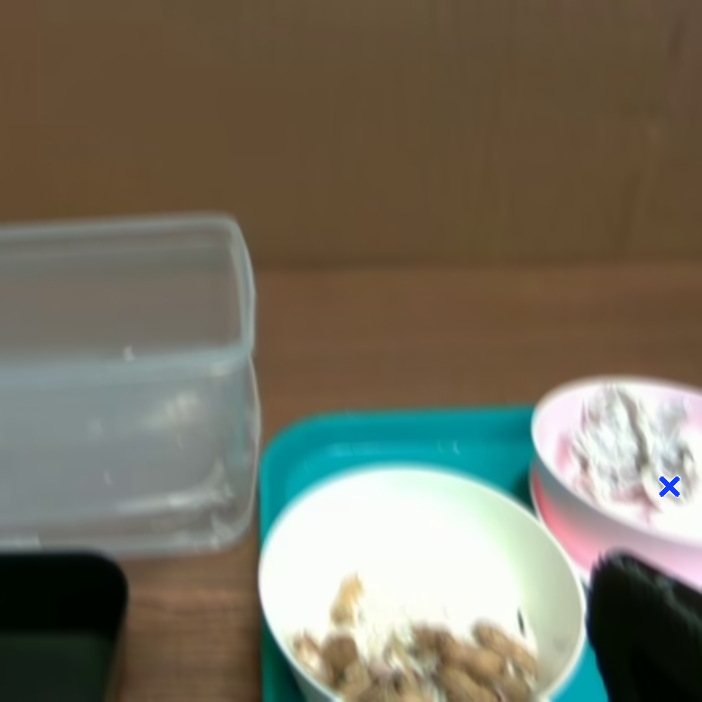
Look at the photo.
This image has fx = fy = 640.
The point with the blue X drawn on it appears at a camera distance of 30.4 cm.
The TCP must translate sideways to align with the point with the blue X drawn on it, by 18.4 cm to the right.
